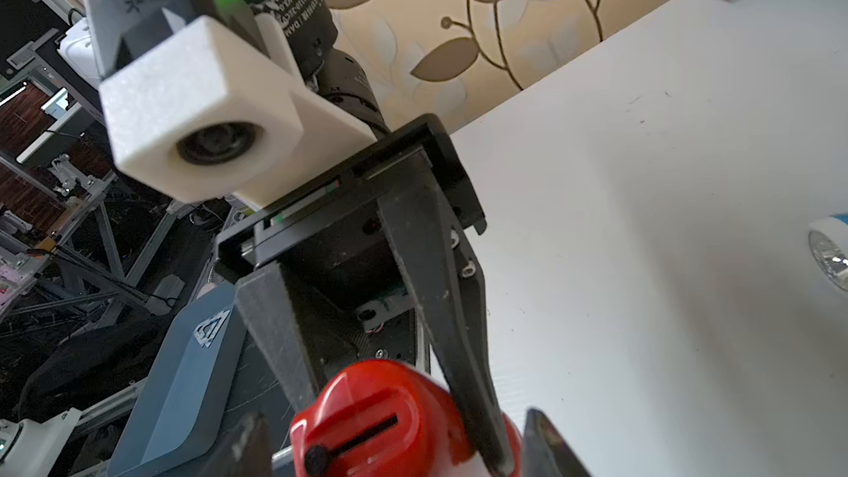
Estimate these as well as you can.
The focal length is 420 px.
The gripper is lined up with the red flashlight once it moves 0.001 m to the left and 0.010 m down.
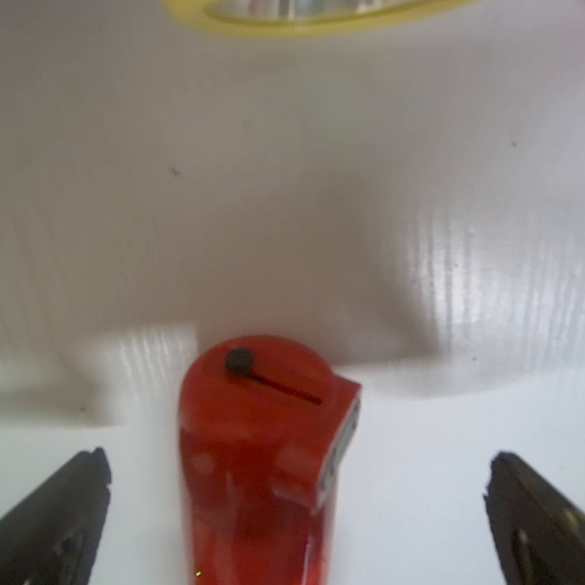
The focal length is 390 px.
The gripper is lined up with the red flashlight @ <265, 404> once it moves 0.007 m to the left and 0.022 m up.
